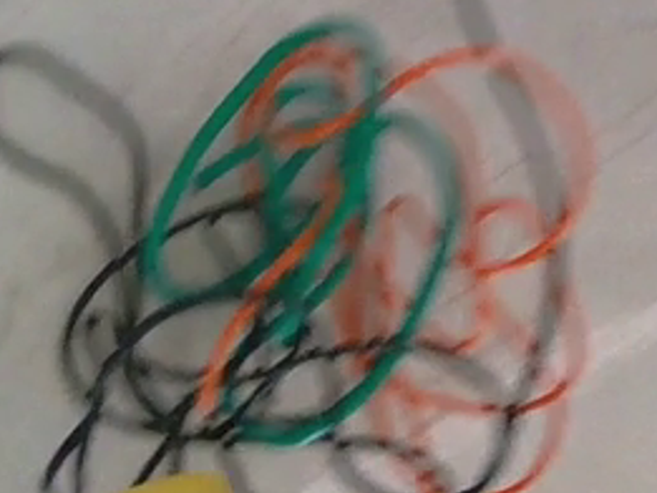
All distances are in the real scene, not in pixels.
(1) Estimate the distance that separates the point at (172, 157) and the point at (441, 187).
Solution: 55 mm
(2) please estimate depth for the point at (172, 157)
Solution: 192 mm
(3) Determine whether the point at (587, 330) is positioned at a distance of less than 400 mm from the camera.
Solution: yes
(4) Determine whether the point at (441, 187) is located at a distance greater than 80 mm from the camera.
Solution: yes
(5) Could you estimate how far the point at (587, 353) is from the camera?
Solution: 216 mm
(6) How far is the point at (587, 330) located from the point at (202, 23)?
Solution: 105 mm
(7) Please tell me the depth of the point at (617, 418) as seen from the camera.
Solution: 220 mm
